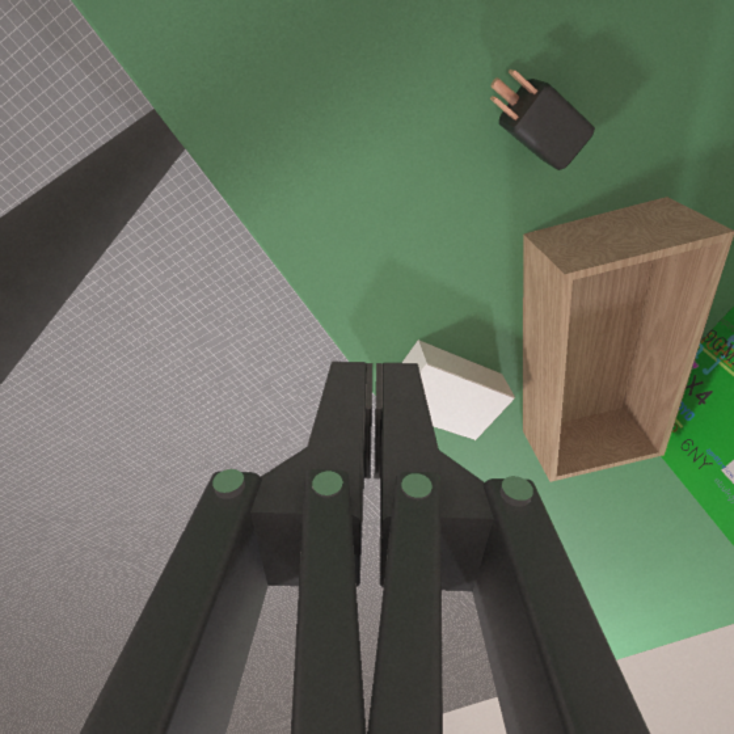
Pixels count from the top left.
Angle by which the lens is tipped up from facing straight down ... 39°
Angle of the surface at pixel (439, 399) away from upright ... 90°
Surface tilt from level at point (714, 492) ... 90°
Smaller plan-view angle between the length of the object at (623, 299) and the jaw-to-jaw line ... 77°
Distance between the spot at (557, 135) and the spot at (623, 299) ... 14 cm
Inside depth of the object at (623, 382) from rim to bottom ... 5 cm
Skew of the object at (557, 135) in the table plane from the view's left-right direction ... 33°
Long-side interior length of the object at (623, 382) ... 18 cm
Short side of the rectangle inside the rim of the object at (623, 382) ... 8 cm
